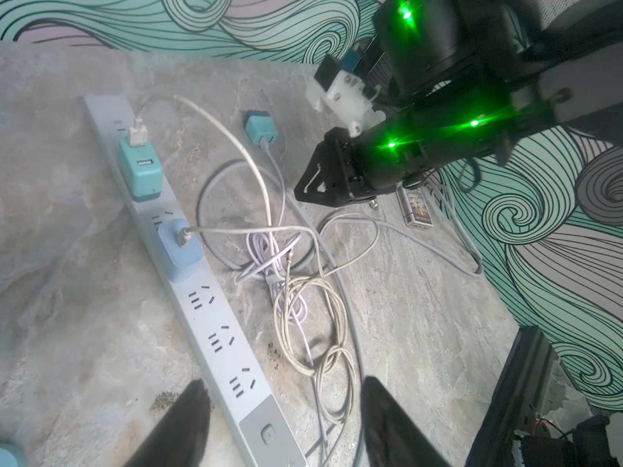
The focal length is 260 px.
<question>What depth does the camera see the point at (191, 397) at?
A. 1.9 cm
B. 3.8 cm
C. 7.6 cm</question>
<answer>C</answer>
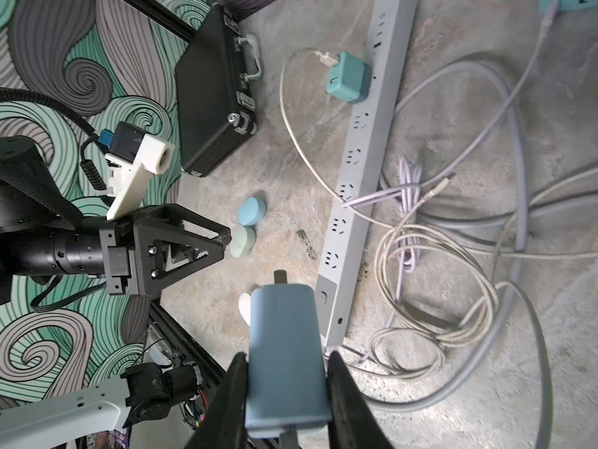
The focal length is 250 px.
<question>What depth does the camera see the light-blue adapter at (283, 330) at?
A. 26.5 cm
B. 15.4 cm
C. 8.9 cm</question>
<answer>C</answer>
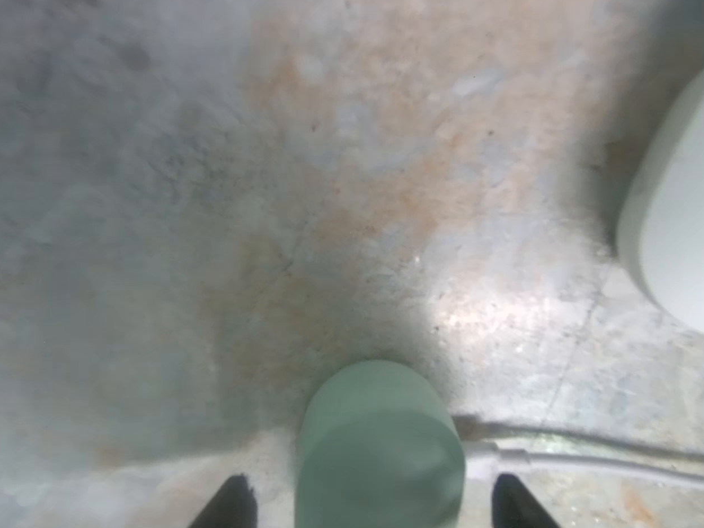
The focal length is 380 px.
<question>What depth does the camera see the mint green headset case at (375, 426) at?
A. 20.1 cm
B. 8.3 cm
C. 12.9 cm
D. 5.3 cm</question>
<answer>B</answer>
